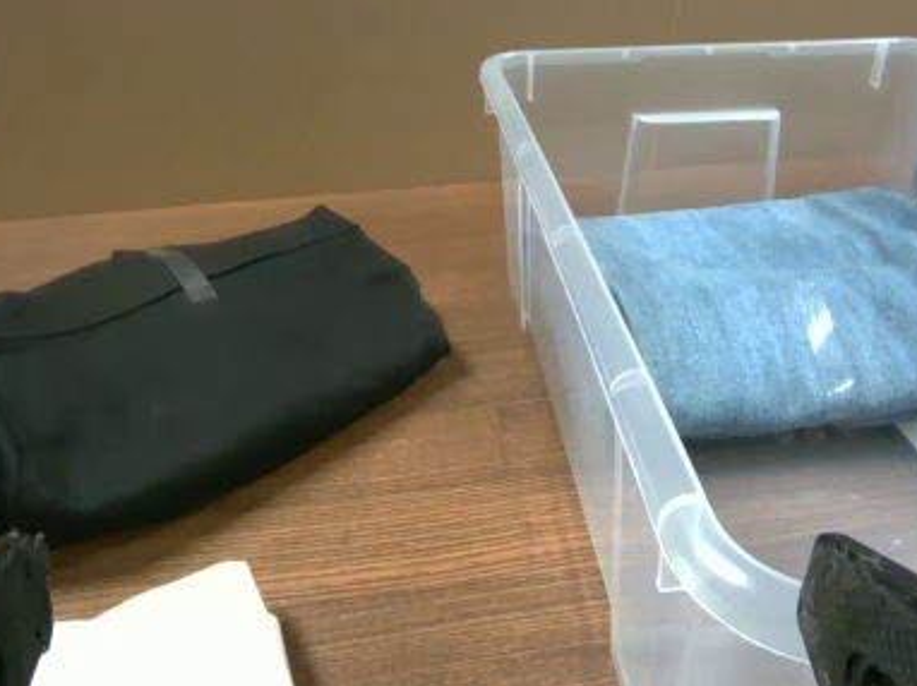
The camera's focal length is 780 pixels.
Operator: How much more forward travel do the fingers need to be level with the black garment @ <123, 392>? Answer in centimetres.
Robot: 21.9 cm
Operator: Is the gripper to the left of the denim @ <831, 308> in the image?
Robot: yes
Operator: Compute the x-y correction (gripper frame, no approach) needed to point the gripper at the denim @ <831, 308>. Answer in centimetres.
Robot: right: 17.8 cm, down: 8.4 cm
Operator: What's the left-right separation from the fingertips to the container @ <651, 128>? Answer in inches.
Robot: right: 5.1 in
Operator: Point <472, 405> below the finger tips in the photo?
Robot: no
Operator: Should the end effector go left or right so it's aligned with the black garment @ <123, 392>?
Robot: left
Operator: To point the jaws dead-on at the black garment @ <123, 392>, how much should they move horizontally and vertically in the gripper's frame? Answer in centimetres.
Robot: left: 13.6 cm, down: 11.7 cm
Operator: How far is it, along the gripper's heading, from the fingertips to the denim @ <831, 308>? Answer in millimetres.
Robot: 238 mm
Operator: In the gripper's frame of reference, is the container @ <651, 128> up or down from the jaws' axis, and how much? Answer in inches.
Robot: down: 1.7 in
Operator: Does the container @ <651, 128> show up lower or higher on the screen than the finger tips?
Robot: higher
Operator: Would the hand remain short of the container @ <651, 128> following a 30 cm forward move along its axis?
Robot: yes
